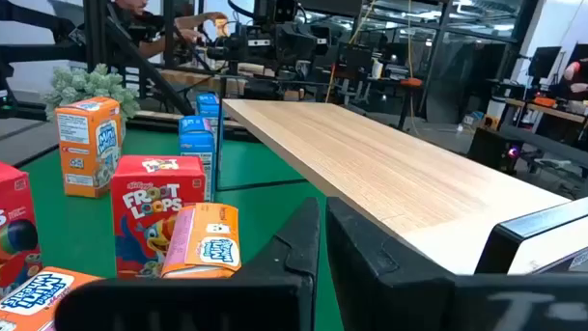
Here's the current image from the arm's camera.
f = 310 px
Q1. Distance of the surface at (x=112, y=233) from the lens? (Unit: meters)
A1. Depth: 0.373 m.

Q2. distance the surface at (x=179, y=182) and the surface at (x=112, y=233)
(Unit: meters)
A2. The distance is about 0.173 m.

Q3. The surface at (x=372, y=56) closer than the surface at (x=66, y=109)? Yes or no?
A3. no

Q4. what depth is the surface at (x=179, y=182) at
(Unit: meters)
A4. I'd estimate 0.264 m.

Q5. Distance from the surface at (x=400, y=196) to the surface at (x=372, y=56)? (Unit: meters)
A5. About 3.698 m.

